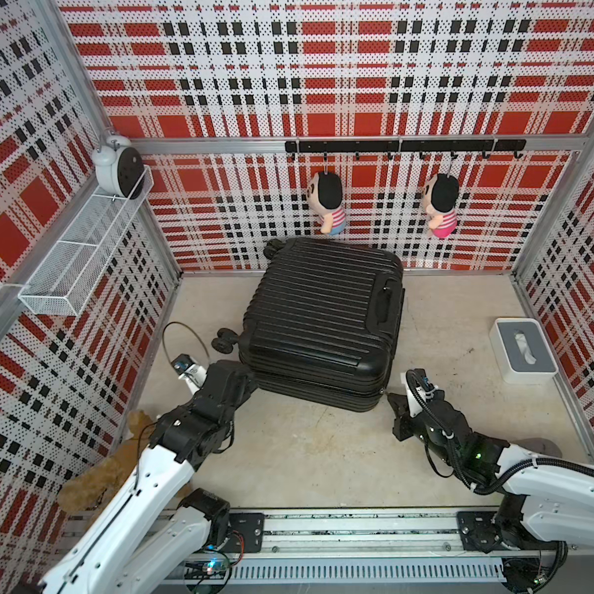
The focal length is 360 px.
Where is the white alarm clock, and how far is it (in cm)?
(120, 167), 79.4 cm
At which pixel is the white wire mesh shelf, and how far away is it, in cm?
(67, 278), 70.5 cm
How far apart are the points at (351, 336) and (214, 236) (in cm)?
62.5
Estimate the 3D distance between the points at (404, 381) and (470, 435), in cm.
16.4
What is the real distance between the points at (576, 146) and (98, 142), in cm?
118.9
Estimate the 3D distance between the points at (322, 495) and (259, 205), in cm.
80.4
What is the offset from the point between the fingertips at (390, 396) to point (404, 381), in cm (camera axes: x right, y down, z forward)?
1.7, -5.0, -7.6
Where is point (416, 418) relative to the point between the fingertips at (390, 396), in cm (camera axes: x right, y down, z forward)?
3.6, 1.8, -10.5
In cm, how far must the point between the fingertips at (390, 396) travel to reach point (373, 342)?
13.1
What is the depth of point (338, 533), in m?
0.762
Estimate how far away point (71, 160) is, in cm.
79.5
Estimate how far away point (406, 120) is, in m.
0.889
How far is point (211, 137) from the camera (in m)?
0.918
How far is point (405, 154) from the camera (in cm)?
96.5
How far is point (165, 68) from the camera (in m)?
0.797
